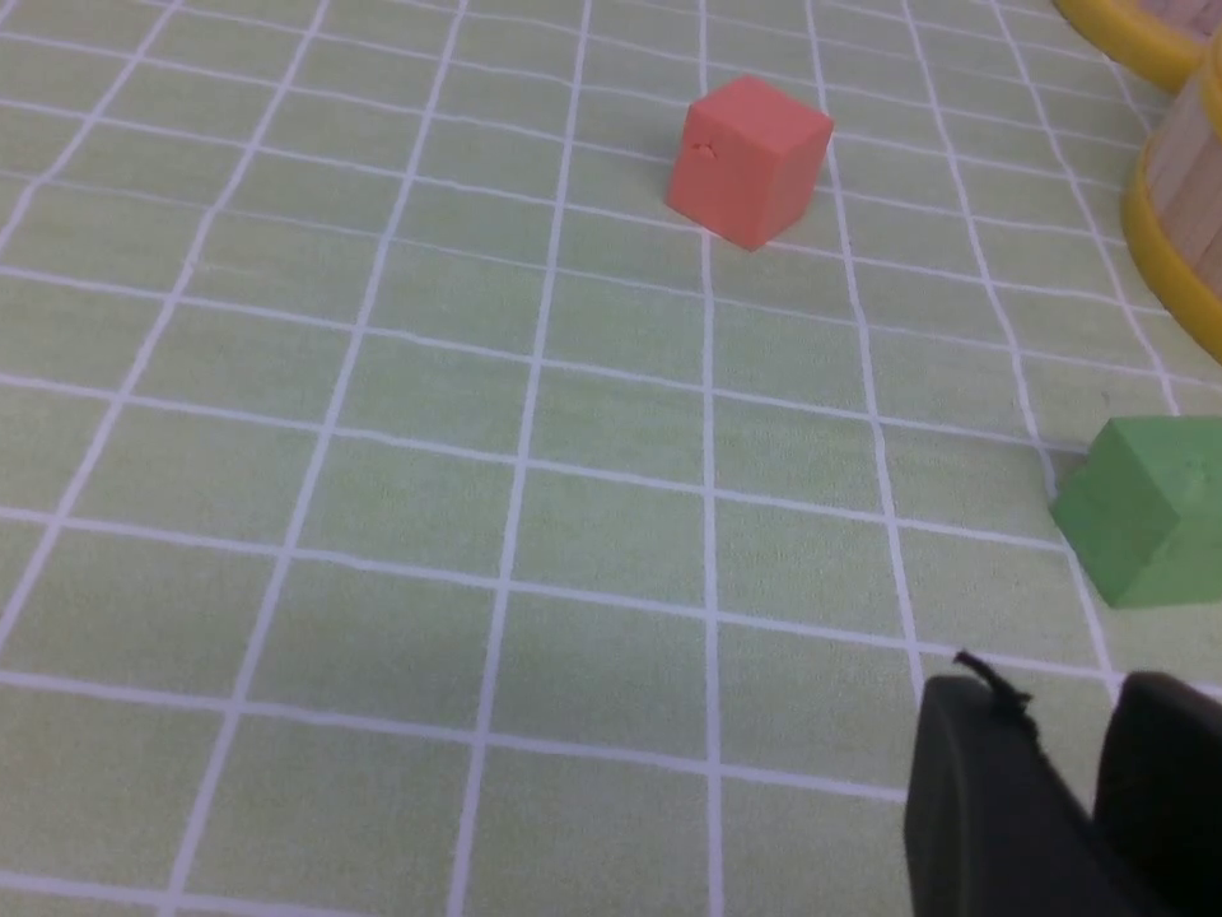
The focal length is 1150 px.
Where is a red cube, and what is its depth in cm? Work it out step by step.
Location: (751, 135)
Edges: (711, 231), (781, 92)
Span in pixels = sqrt((781 - 711)**2 + (231 - 92)**2) = 156 px
Actual span ~ 4.8 cm
Distance from the camera = focal length * actual span / span in pixels = 1150 * 4.8 / 156 = 35.4 cm
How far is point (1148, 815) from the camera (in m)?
0.103
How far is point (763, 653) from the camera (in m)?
0.256
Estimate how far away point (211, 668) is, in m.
0.225
